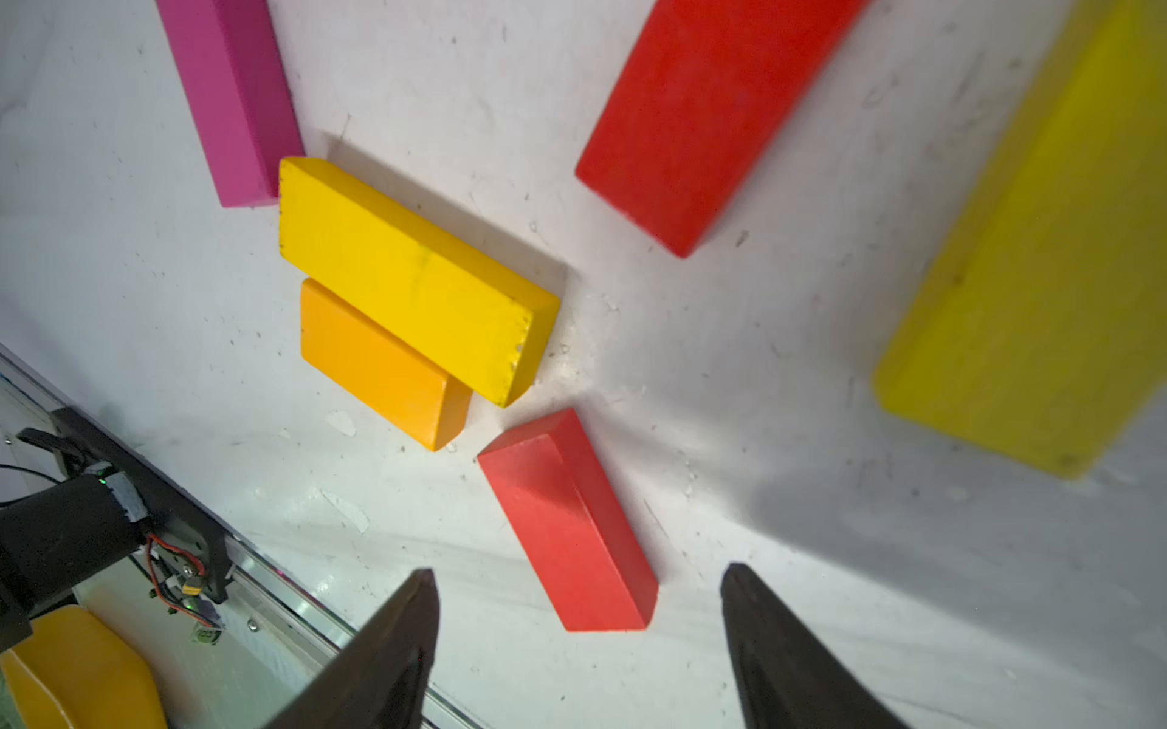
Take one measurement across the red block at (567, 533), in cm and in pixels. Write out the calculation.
Real size ≈ 3.3 cm
Edge pixels: (526, 554), (621, 507)
Size in the image = √((621 − 526)² + (554 − 507)²) = 106 px
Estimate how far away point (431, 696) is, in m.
0.214
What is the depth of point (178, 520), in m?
0.273
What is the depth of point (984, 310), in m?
0.065
